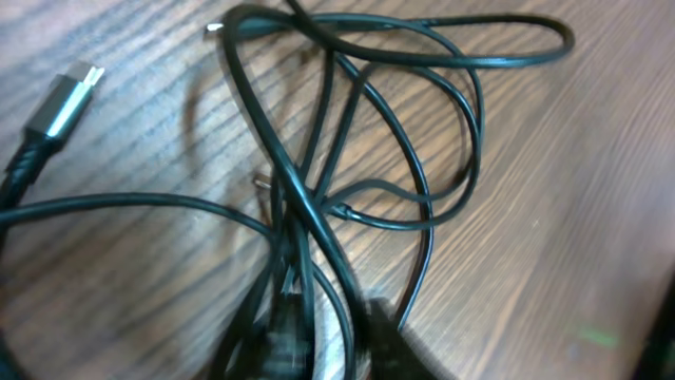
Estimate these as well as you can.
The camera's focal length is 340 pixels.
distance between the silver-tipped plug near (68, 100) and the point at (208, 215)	6.2 cm
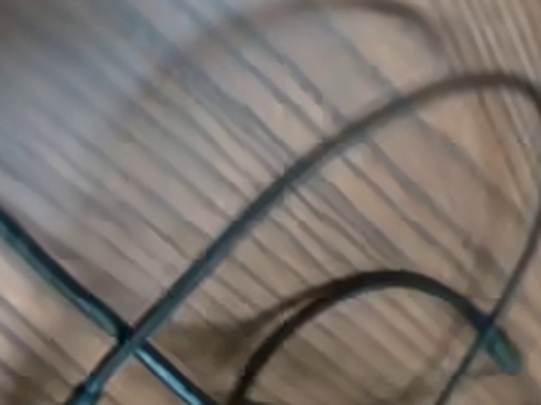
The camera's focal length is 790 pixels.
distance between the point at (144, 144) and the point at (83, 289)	4.2 cm
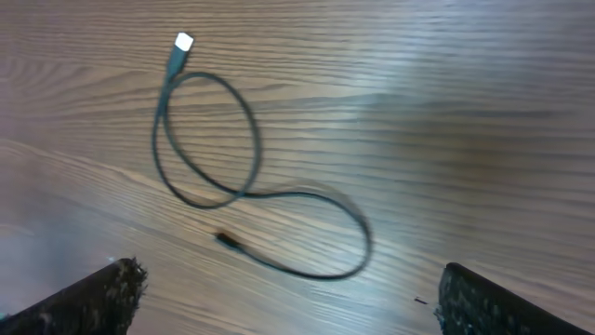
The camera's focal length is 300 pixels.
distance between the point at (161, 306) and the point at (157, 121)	26.6 cm
